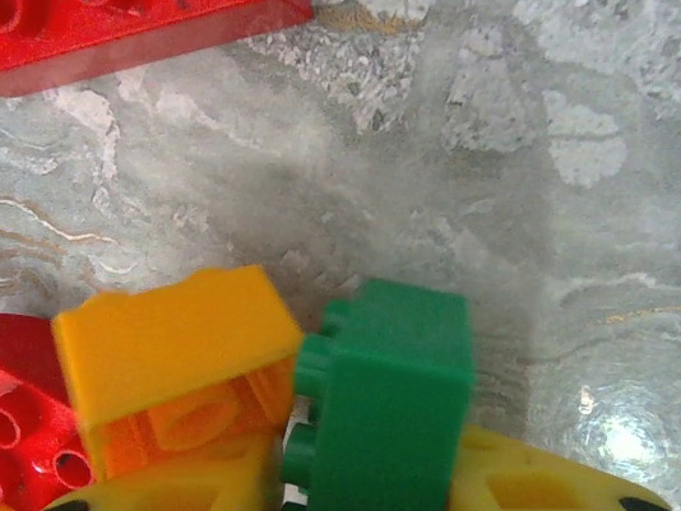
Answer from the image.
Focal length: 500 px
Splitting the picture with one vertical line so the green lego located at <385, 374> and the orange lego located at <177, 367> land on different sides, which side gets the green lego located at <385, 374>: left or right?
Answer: Right.
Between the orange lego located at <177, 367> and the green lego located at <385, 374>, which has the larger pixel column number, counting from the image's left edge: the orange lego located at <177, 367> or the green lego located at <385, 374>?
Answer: The green lego.
